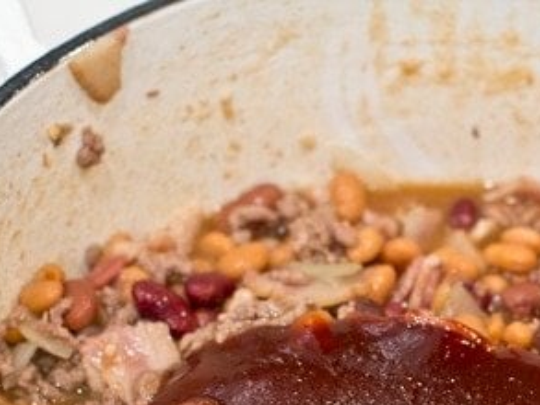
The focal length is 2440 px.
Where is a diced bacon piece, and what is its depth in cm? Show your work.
Location: (129, 359)
Edge pixels: (87, 372), (177, 347)
Size in the image = √((177 - 87)² + (372 - 347)²) = 93 px
Real size ≈ 2.3 cm
Depth = focal length · real size / size in the image = 2440 · 2.3 / 93 = 60.3 cm
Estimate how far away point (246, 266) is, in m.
0.629
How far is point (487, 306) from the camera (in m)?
0.630
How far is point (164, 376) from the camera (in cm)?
59.8
